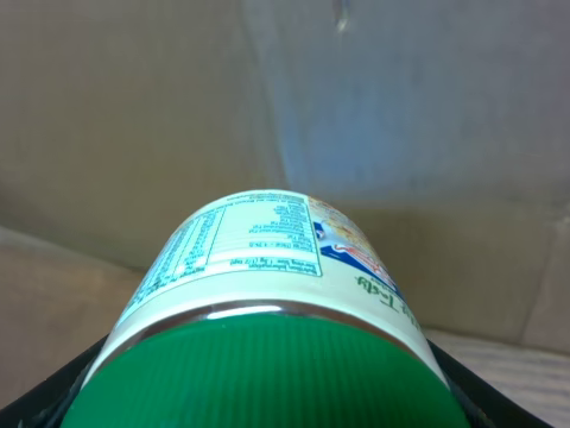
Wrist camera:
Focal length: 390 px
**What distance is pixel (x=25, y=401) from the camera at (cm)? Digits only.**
5.9

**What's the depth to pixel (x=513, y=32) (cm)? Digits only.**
14.3

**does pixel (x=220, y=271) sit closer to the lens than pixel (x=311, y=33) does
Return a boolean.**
true

